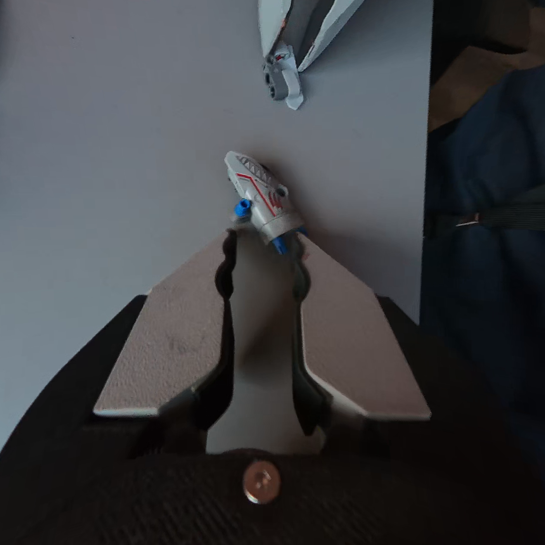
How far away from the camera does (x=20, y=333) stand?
12.6cm

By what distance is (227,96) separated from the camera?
6.52 inches

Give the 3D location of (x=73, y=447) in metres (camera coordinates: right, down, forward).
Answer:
(-0.037, 0.032, 0.058)

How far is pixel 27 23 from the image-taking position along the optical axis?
5.70 inches

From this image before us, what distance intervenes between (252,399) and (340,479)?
0.325 feet

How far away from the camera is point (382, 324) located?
0.09 metres

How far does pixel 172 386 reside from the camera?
0.07 metres

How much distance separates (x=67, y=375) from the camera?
0.231ft

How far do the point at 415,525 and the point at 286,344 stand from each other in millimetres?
107

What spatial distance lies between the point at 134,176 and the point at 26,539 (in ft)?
0.45

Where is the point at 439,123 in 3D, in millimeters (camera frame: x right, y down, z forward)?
(545, -491, 1023)

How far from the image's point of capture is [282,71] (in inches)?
6.64

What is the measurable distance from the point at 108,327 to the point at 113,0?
0.18 m

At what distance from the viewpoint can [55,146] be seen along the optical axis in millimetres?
140

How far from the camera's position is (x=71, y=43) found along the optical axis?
0.15 metres

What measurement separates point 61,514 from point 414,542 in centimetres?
5.1

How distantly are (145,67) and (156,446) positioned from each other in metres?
0.17

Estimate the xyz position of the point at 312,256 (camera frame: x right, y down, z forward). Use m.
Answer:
(0.014, -0.006, 0.113)
